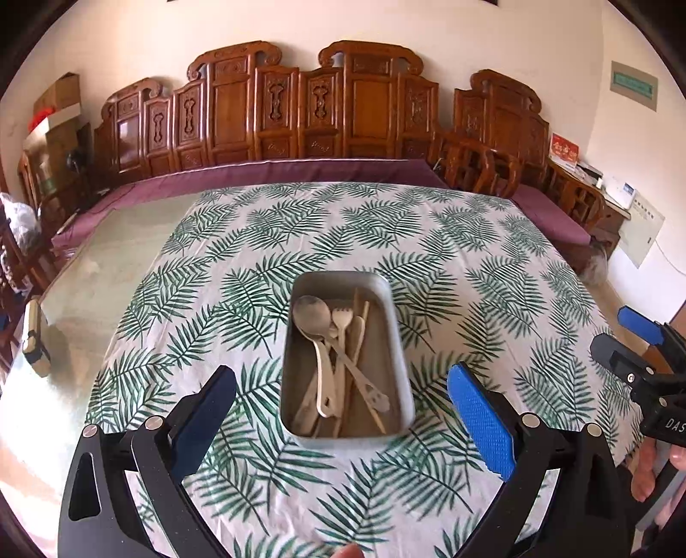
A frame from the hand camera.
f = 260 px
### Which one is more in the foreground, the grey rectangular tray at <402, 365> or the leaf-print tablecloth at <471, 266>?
The nearer to the camera, of the grey rectangular tray at <402, 365> and the leaf-print tablecloth at <471, 266>, is the grey rectangular tray.

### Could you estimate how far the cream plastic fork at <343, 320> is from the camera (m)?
The depth of the cream plastic fork at <343, 320> is 0.311 meters.

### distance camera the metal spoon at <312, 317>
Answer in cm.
Relative to the camera, the metal spoon at <312, 317> sits at a depth of 31.5 centimeters.

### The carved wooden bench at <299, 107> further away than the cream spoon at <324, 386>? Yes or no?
Yes

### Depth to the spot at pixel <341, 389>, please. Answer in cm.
The spot at pixel <341, 389> has a depth from the camera of 27.1 centimeters.

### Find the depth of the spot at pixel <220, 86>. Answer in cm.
The range from the camera to the spot at pixel <220, 86> is 91.5 centimeters.

